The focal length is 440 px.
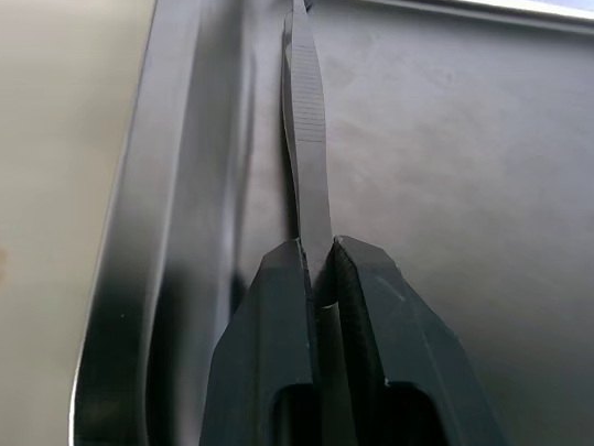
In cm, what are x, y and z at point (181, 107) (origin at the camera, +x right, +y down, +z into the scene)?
(-2.6, -2.6, 9.6)

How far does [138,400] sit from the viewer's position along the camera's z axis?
0.230 ft

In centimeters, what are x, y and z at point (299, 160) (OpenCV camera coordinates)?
(0.1, -1.7, 11.5)

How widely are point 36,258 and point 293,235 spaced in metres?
0.068

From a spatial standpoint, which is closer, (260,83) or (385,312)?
(385,312)

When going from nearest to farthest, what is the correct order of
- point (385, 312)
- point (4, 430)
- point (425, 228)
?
1. point (385, 312)
2. point (4, 430)
3. point (425, 228)

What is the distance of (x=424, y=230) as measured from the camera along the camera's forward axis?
0.121 m

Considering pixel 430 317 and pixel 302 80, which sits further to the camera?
pixel 302 80

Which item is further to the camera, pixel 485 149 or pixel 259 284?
pixel 485 149

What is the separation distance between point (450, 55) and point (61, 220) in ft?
0.463

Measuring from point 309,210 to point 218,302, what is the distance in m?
0.031

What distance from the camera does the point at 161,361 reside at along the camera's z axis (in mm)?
79

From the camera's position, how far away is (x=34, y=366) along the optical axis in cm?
9.9

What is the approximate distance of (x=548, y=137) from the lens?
15.0 centimetres

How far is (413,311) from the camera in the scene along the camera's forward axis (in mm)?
70

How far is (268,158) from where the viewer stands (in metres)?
0.119

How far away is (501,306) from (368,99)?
0.239 ft

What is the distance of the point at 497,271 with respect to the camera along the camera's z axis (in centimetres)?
12.0

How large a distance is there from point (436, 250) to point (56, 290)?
0.100 metres

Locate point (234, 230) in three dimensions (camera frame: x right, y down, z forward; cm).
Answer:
(-1.6, 0.2, 10.8)

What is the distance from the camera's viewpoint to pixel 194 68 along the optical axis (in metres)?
0.103

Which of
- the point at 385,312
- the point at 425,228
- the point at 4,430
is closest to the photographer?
the point at 385,312

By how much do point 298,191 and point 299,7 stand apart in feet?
0.253
